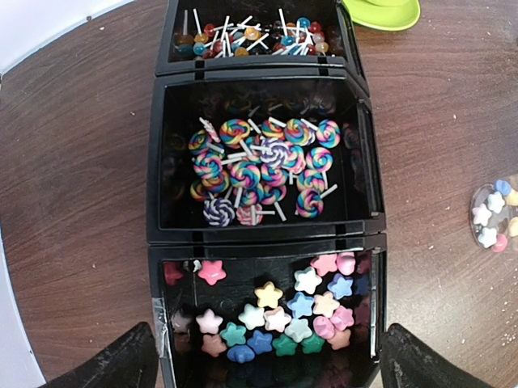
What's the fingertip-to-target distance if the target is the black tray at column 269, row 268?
14.4 centimeters

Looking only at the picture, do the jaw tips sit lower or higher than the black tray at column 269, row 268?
lower

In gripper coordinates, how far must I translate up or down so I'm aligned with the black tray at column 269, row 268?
down by 6.5 centimeters

